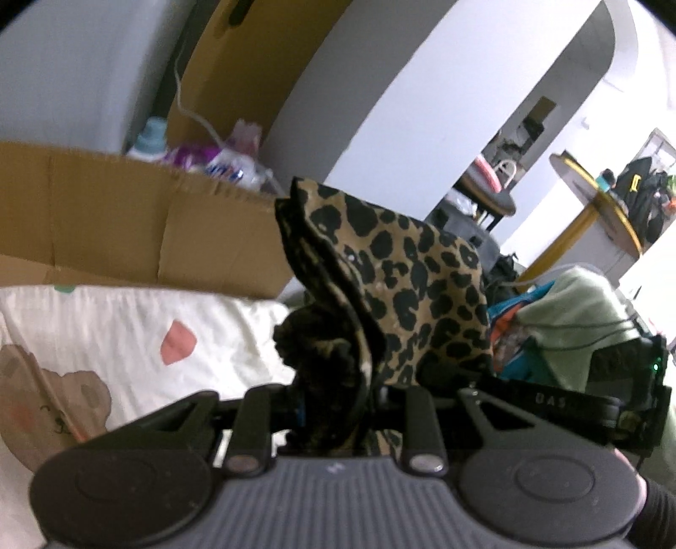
Say the depth of pixel [524, 493]. Use a full sentence. The scene depth at pixel [524, 493] is 0.043 m.
Tell me the distance from the viewpoint to the cream printed bedsheet located at [127, 338]. Use a full sentence. In camera coordinates, the cream printed bedsheet located at [127, 338] has a depth of 0.361 m.
If I'm looking through this camera, how far away is the brown cardboard box located at [127, 228]? Use a full sentence. Looking through the camera, the brown cardboard box located at [127, 228] is about 0.384 m away.
Pixel [396, 77] is how far from the camera? Use a full sentence. The z-distance from the camera to pixel [396, 77] is 0.349 m.
Please tell me the depth of pixel [217, 179] as seen from the camera. Use a full sentence. Relative to the camera, pixel [217, 179] sits at a depth of 0.382 m.
What's the range from the camera to pixel [170, 503]? Use a full sentence. The distance from the camera to pixel [170, 503] is 0.042 m.
how far away is pixel [519, 352] from the camera in this shot
Use a full sentence. From the viewpoint of this photo, pixel [519, 352] is 0.498 m away.
From this vantage point, how far off is pixel [145, 96]? Use a full sentence. Relative to the camera, pixel [145, 96] sits at a depth of 0.333 m.
